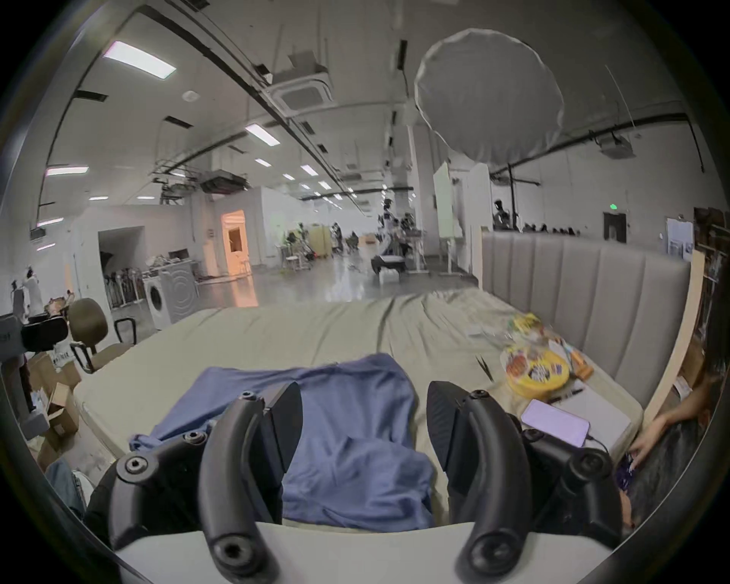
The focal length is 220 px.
At what distance from the camera does the spot at (224,262) appear (meters)? Answer: 6.55 m
Compute the depth of the spot at (322,421) in camera coordinates. Give it in meters. Answer: 0.41 m
Work out which of the spot at (308,418) and the spot at (472,272) is closer to the camera. Answer: the spot at (308,418)
Checking: how far is the spot at (293,295) from my camera right now (meters)? Answer: 3.55 m
As seen in the photo, which lies farther from the camera: the spot at (494,319) or the spot at (185,229)? Answer: the spot at (185,229)
Estimate how far the spot at (322,421) lies from the spot at (293,295) in the physical scene. Give it in meters. Answer: 3.35 m
